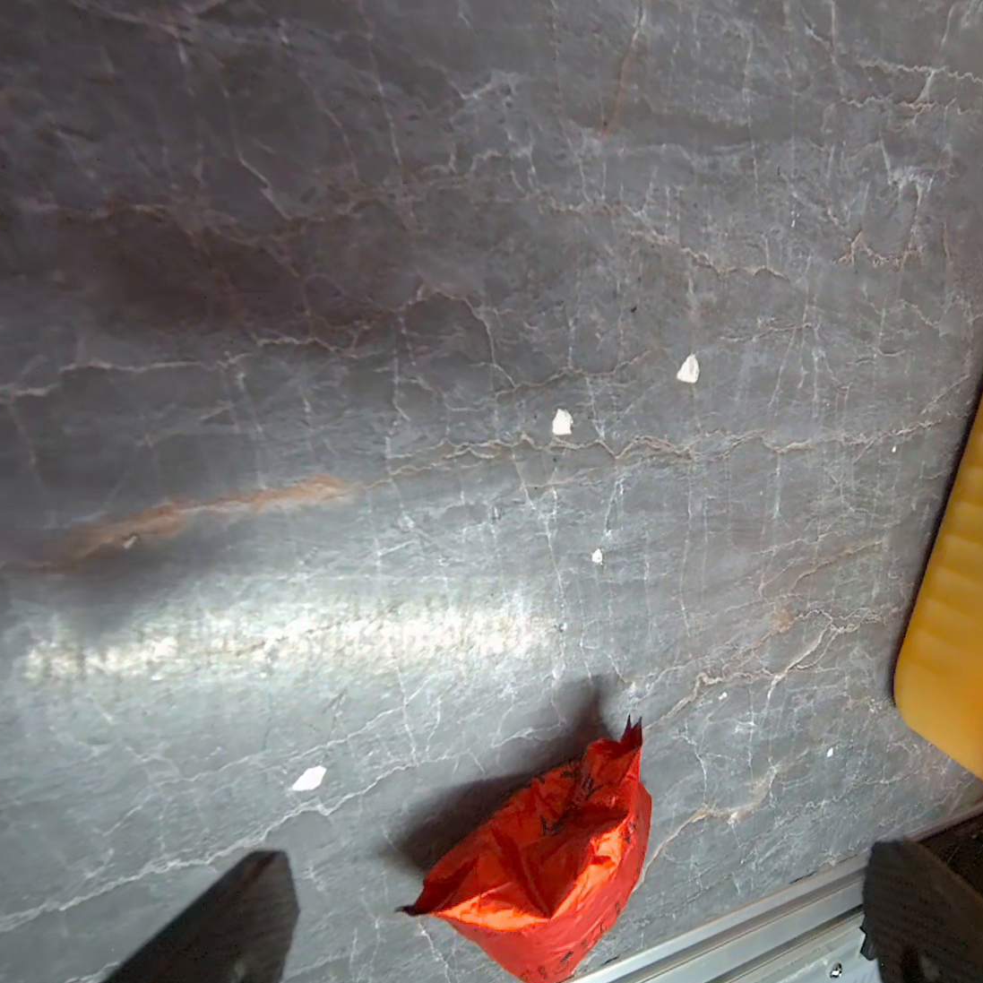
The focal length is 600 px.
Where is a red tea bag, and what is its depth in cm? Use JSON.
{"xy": [530, 886], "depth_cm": 17.7}
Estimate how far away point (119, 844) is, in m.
0.143
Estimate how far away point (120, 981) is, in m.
0.068
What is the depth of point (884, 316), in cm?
23.7
